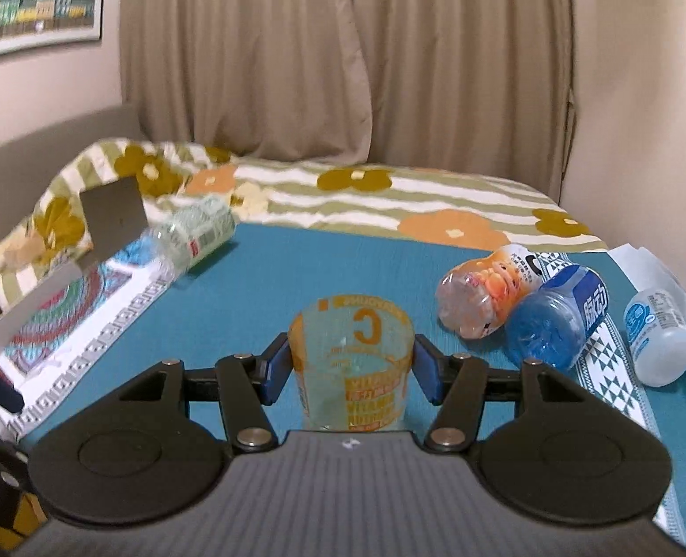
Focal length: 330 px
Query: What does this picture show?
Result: A black two-fingered gripper holds a clear container with orange print over a blue surface, with several bottles lying around it and beige curtains behind.
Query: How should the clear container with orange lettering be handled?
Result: Grip it gently but firmly around its sides so it doesn't slip or crack.
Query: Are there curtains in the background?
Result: Yes, there are curtains hanging in the background.
Query: Depth to the point located at (265, 292), please. Answer in centimeters.
Result: Approximately 33.0 centimeters.
